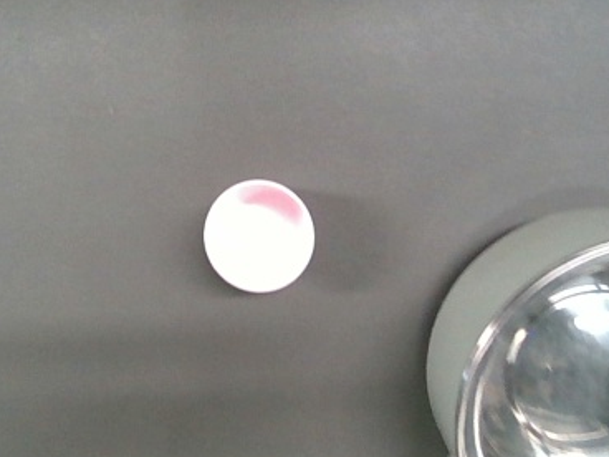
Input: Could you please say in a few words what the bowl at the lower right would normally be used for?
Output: Holding or mixing food
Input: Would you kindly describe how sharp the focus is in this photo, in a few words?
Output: Soft and slightly blurry
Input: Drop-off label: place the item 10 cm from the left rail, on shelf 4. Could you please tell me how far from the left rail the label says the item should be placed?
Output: 10 cm from the left rail
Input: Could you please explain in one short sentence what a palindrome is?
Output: A palindrome is a word or phrase that reads the same forwards and backwards.
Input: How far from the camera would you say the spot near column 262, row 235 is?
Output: Approximately 50.5cm.
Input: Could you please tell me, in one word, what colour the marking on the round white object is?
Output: Pink
